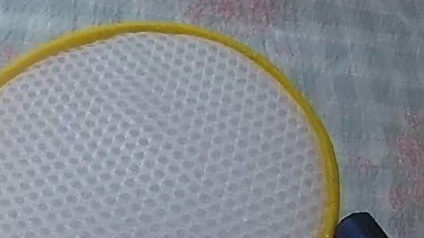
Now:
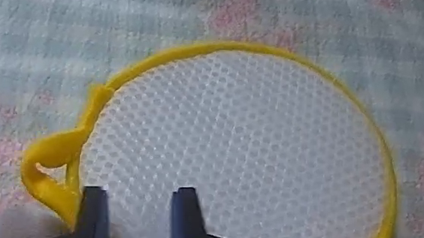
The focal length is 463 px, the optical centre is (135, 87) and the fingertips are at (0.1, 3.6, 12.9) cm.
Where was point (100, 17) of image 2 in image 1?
out of view
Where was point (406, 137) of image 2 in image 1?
[386, 110]
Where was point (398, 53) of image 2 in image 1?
[377, 25]
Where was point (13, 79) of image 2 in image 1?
out of view
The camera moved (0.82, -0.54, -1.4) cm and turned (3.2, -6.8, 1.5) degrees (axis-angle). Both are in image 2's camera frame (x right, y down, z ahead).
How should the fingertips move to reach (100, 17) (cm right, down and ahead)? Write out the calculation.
Same point in image 1: out of view, so can't triangulate
Depth by eye ~ 19.9 cm
Right of the camera = (x - centre x) * depth / focal length = (100 - 135) * 19.9 / 463 = -1.5 cm
Down from the camera = (y - centre y) * depth / focal length = (17 - 87) * 19.9 / 463 = -3.0 cm
From the fingertips = (right, down, depth) - fingertips = (-1.5, -3.0, 19.9) - (0.1, 3.6, 12.9) = (-1.6, -6.6, 7.0) cm
Would the fingertips close on that exact spot? no
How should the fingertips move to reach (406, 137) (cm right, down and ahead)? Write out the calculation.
Same point in image 1: (386, 110)
Lens distortion: too large to triangulate
Depth by eye ~ 16.4 cm
Right of the camera ~ 11.0 cm
Down from the camera ~ 2.0 cm
From the fingertips = (right, down, depth) - fingertips = (11.0, 2.0, 16.4) - (0.1, 3.6, 12.9) = (10.9, -1.6, 3.5) cm
Would the fingertips close on that exact spot? no
